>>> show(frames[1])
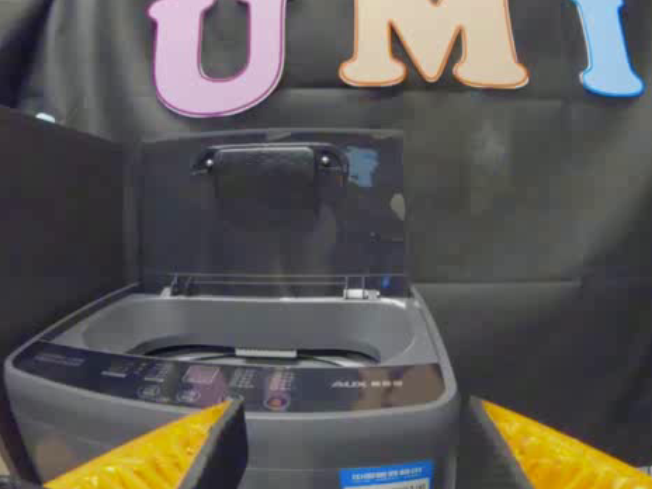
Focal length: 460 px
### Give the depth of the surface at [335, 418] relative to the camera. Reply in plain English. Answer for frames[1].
As far as I can tell, the surface at [335, 418] is 0.279 m from the camera.

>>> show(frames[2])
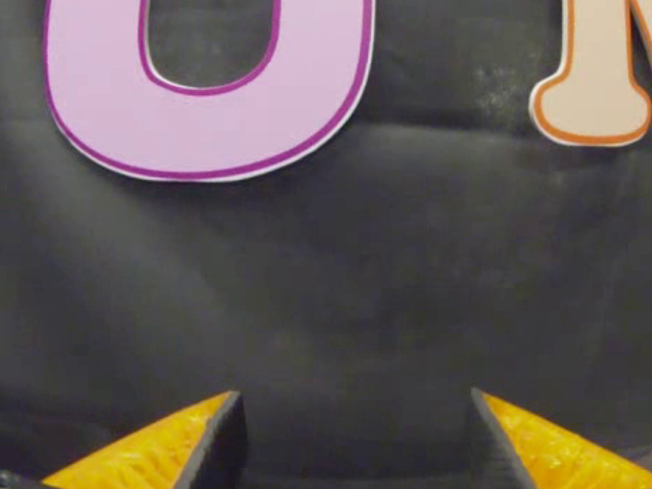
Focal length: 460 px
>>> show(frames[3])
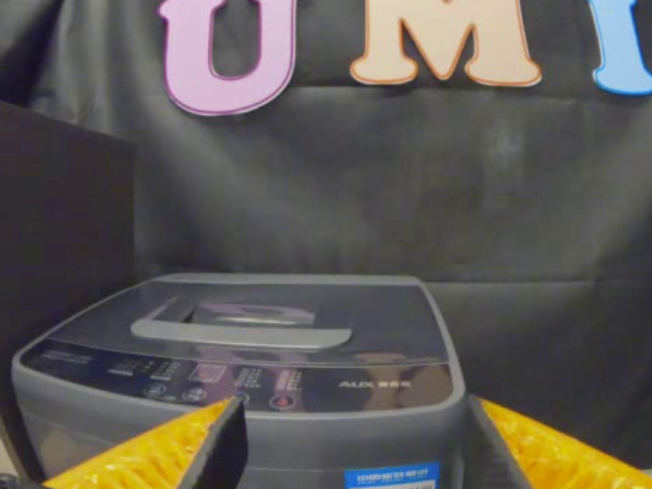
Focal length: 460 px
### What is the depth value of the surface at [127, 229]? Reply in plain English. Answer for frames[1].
Looking through the camera, the surface at [127, 229] is about 0.595 m away.

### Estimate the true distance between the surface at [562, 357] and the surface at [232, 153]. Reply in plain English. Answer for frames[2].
distance from the surface at [562, 357] to the surface at [232, 153] is roughly 0.329 m

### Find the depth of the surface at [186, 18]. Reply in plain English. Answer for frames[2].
As far as I can tell, the surface at [186, 18] is 0.285 m from the camera.

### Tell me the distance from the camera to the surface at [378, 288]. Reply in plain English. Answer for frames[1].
The surface at [378, 288] appears at a camera distance of 0.558 m.

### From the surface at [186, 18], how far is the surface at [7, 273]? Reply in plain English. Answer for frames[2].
The vector from the surface at [186, 18] to the surface at [7, 273] has a length of 0.312 m.

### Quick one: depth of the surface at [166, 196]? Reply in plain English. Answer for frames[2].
The surface at [166, 196] appears at a camera distance of 0.335 m.

